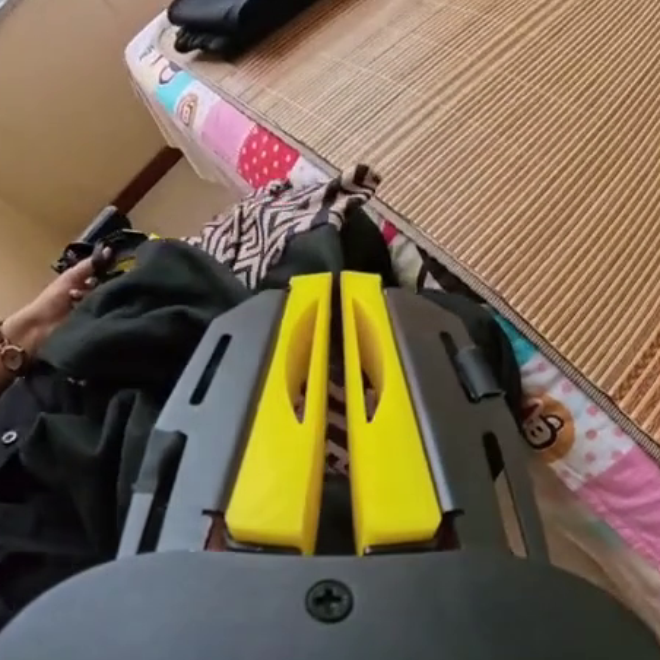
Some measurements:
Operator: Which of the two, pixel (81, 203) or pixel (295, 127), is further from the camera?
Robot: The more distant is pixel (81, 203).
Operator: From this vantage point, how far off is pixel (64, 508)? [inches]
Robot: About 10.8 inches.
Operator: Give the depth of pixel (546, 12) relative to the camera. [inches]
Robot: Around 17.0 inches.
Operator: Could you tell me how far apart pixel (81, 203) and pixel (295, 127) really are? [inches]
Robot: roughly 58.8 inches
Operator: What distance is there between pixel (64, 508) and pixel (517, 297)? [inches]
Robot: Estimated: 16.9 inches.
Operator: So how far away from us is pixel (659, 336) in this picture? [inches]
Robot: It's 11.8 inches away.
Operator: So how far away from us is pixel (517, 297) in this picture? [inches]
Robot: Close to 13.8 inches.
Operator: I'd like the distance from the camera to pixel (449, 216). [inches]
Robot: Its depth is about 15.8 inches.
